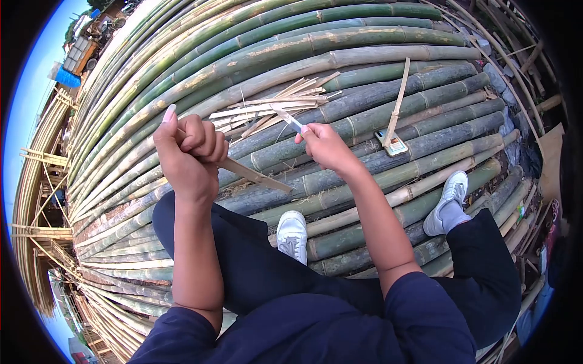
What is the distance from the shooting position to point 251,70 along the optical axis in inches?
31.17

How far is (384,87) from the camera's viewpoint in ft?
1.939

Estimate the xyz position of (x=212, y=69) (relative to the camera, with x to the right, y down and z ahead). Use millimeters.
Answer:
(-356, -498, 701)

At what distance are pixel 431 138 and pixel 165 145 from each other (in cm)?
73.8

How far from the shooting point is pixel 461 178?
18.33 inches

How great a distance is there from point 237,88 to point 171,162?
29.68 inches

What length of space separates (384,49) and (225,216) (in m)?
0.887

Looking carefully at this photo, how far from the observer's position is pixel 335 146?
30.2cm

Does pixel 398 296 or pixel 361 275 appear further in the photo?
pixel 361 275

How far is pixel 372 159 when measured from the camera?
572mm

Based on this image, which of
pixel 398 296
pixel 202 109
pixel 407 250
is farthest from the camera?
pixel 202 109

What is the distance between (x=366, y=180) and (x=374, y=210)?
0.181 ft

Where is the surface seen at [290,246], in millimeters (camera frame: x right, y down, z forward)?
(2, 220, 567)

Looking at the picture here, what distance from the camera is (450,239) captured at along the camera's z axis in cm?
35.8

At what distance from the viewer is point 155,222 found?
0.306 m

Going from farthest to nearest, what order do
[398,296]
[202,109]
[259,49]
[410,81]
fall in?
[202,109], [259,49], [410,81], [398,296]

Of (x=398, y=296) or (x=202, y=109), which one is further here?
(x=202, y=109)

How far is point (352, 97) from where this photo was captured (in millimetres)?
623

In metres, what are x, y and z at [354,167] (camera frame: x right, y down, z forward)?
(0.107, -0.016, 0.294)

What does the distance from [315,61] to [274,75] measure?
0.614 ft

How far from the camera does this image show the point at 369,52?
2.025ft

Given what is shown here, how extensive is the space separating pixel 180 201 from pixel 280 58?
2.582ft
